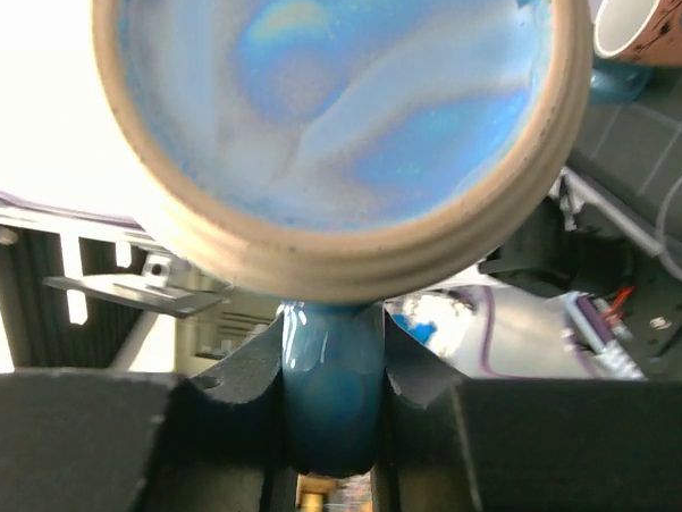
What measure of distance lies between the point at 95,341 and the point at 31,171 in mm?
3348

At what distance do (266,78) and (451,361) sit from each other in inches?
33.94

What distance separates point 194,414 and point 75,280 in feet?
2.438

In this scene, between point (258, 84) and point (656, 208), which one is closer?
point (258, 84)

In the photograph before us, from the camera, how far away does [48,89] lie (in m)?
0.652

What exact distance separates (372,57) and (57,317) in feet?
11.992

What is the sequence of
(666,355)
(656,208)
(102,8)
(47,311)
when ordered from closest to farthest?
(102,8), (666,355), (656,208), (47,311)

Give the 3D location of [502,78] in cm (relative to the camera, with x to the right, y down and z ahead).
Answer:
(2.7, -2.9, 7.2)

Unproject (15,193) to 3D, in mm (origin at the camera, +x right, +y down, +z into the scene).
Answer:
(-553, -106, 748)

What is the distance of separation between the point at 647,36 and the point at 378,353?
1.304 ft

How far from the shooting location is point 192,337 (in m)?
4.181

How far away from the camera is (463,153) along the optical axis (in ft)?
0.235

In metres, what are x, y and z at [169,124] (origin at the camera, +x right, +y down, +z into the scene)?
(-0.027, -0.020, 0.069)

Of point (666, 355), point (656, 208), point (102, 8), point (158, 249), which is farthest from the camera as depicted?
point (158, 249)

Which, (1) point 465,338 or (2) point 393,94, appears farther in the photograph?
(1) point 465,338

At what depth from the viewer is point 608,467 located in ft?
0.099

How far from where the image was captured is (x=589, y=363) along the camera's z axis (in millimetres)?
480

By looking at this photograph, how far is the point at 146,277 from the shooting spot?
0.788m

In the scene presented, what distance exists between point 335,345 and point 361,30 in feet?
0.179

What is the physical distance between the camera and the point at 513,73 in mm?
72

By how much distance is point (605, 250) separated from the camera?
16.91 inches

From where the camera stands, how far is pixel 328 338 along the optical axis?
3.18 inches

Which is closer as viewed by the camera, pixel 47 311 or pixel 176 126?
pixel 176 126
